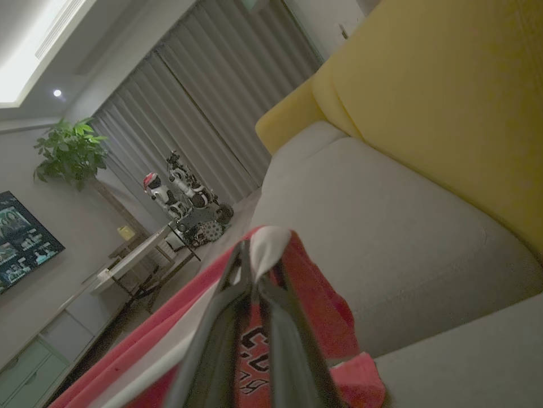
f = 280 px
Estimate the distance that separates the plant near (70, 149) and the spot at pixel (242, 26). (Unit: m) 2.272
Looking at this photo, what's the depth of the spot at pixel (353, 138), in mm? 1367
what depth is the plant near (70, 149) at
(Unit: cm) 282.7
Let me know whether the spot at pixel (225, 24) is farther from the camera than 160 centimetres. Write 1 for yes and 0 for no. 1
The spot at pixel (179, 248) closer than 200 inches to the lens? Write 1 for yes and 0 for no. 1
